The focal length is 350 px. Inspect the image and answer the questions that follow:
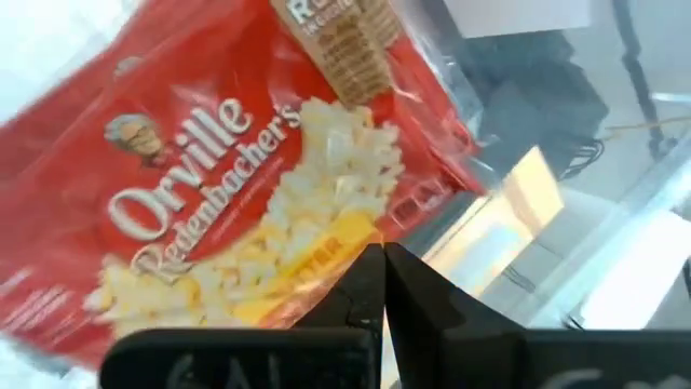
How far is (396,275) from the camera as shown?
83mm

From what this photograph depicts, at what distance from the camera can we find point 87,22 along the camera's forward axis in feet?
0.501

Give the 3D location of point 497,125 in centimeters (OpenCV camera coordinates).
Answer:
(11.5, -5.4, 26.6)

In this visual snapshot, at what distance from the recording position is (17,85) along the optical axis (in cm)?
15.2

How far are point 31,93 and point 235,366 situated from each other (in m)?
0.186

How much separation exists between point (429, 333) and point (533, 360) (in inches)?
1.17

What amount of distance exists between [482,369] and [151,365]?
0.038 meters

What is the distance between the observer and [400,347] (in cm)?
8.4

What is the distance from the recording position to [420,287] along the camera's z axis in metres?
0.074

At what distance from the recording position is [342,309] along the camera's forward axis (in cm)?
6.4

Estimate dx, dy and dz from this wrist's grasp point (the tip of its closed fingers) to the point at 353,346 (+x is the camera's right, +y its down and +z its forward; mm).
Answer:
(-10, -4, -75)

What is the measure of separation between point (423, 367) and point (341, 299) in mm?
21

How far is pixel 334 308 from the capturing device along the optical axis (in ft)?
0.211

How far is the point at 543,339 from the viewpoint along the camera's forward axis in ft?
0.112

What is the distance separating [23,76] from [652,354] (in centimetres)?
22.0

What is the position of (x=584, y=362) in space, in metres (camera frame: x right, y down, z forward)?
(0.024, 0.017, 0.035)

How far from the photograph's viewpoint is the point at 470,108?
0.249 meters

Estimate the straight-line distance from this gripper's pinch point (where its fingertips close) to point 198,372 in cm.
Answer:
7.8

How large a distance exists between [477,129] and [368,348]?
252 millimetres

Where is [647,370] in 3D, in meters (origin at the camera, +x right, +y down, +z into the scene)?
(0.031, 0.018, 0.035)
